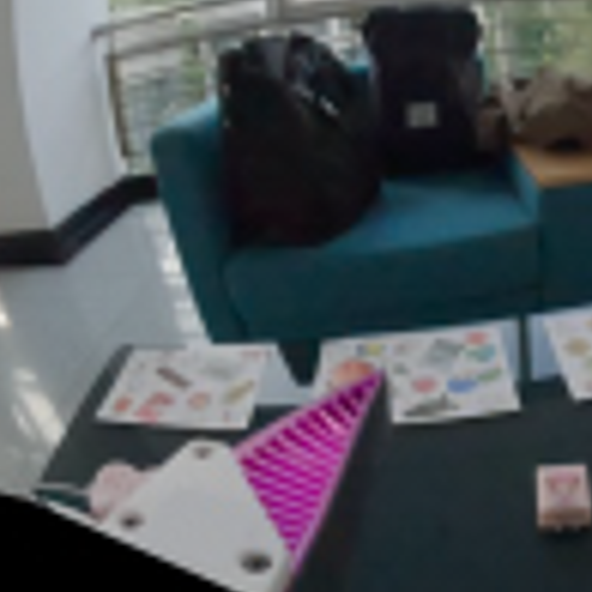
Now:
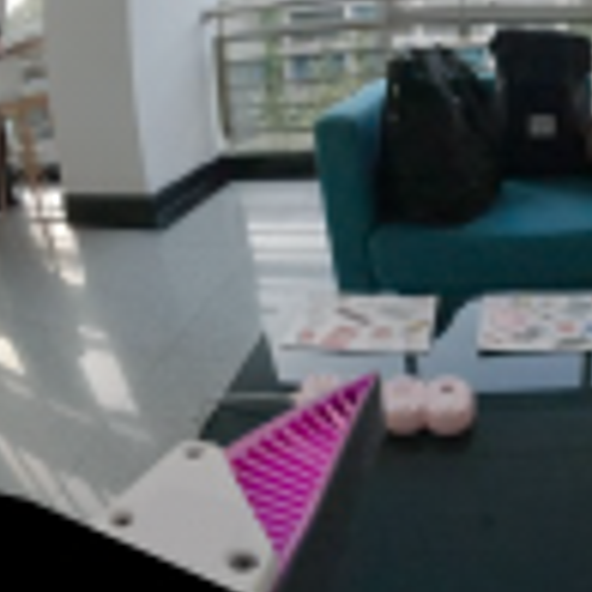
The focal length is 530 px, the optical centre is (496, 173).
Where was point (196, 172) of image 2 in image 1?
[97, 198]
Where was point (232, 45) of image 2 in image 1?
[125, 60]
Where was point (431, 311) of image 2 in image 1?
[265, 364]
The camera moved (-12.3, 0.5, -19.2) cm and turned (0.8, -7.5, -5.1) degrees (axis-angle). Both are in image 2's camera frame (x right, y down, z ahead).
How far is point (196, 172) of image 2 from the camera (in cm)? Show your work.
Match in image 1: (97, 198)
Lens distortion: too large to triangulate
Depth ≈ 277.8 cm
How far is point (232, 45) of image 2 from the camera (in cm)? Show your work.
Match in image 1: (125, 60)
Lens distortion: too large to triangulate
Depth ≈ 297.8 cm
